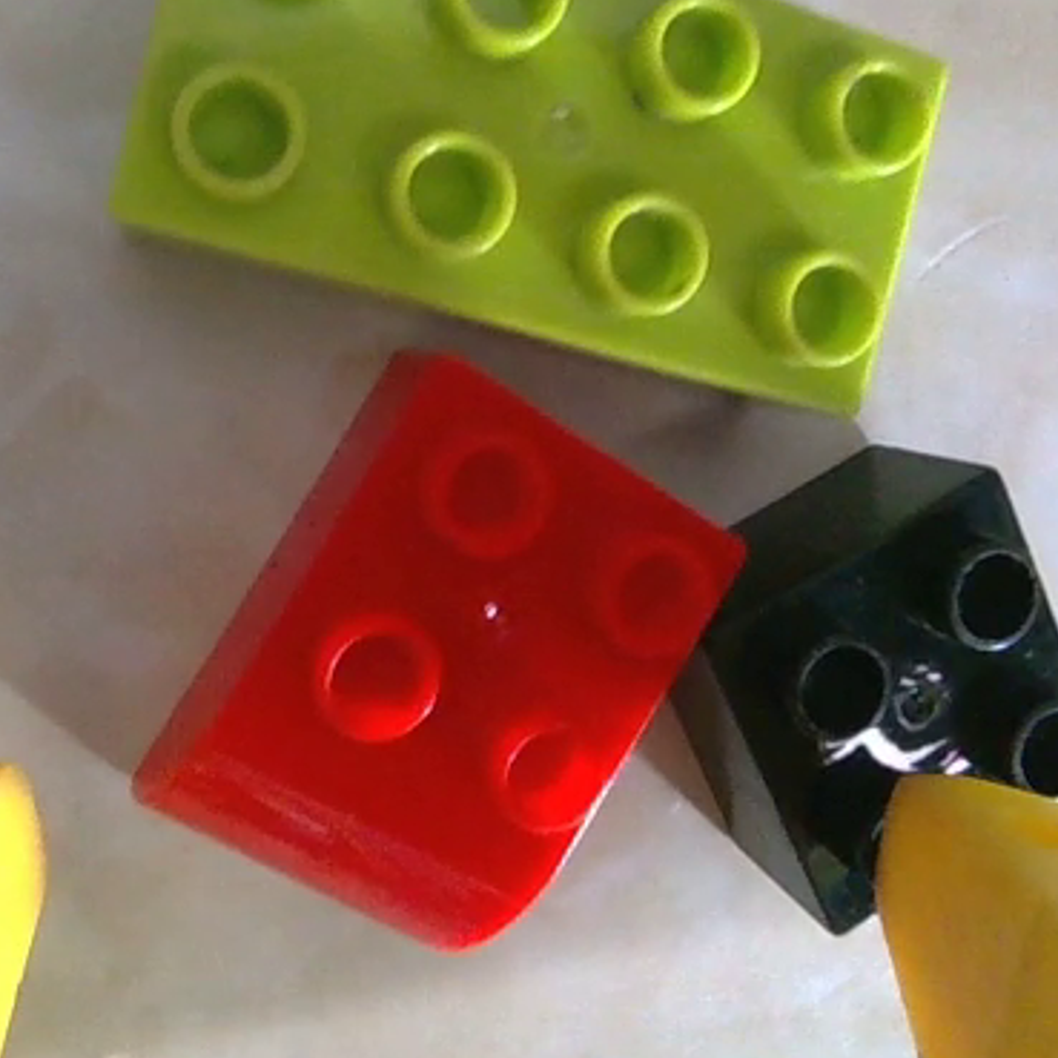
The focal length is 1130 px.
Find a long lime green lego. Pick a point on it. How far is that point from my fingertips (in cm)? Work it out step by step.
Where the fingertips would meet: at (460, 828), depth ≈ 9.4 cm
Long lime green lego: at (422, 90), depth ≈ 8.4 cm
Ahead = object depth - fingertip depth = 8.4 - 9.4 = -1.0 cm
Right of the fingertips ≈ -0.3 cm
Down from the fingertips ≈ -5.8 cm
Straight-line distance = sqrt(ahead^2 + right^2 + down^2) = sqrt((-1.0)^2 + (-0.3)^2 + (-5.8)^2) = 5.9 cm
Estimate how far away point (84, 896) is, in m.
0.103
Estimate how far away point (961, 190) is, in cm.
11.8
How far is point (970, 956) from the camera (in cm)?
8.0
